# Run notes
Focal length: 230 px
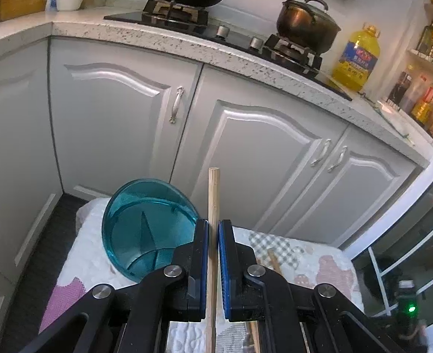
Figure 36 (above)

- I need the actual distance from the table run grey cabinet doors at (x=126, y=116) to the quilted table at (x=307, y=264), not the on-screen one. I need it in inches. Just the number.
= 23.5
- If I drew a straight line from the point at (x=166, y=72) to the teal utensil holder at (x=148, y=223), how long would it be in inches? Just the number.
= 15.4
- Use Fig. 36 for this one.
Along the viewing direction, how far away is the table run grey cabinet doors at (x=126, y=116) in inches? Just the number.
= 23.6
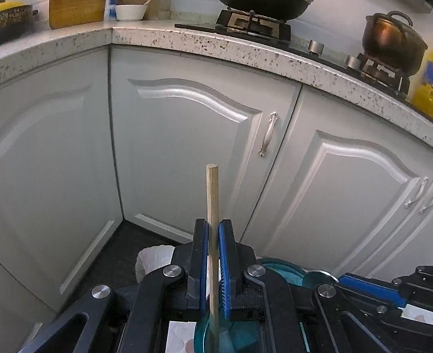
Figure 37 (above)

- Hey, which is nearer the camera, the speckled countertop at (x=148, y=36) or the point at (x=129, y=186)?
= speckled countertop at (x=148, y=36)
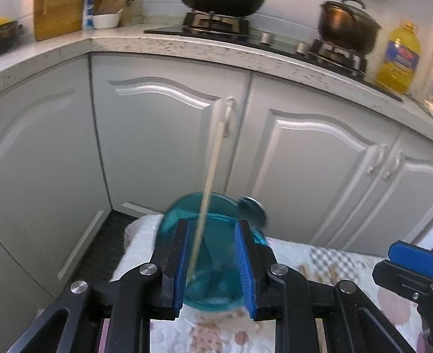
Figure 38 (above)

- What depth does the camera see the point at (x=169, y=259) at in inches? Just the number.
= 3.5
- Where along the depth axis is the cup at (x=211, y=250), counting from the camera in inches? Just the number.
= 9.9
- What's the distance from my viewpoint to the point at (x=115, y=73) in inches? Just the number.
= 21.2
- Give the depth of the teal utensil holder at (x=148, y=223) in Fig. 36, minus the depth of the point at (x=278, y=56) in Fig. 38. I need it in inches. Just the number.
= -6.7
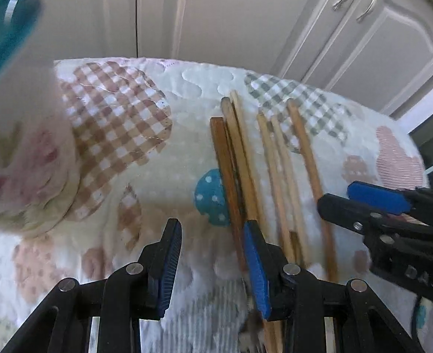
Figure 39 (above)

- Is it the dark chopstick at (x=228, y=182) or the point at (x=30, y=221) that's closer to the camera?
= point at (x=30, y=221)
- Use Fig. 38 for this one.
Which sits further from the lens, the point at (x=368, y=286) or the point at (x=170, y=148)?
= point at (x=170, y=148)
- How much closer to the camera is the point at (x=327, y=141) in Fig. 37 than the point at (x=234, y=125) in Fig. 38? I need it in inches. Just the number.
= 4.9
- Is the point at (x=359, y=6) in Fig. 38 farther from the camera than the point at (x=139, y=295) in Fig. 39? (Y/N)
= Y
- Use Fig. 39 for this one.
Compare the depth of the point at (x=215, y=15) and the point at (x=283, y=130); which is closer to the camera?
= point at (x=283, y=130)
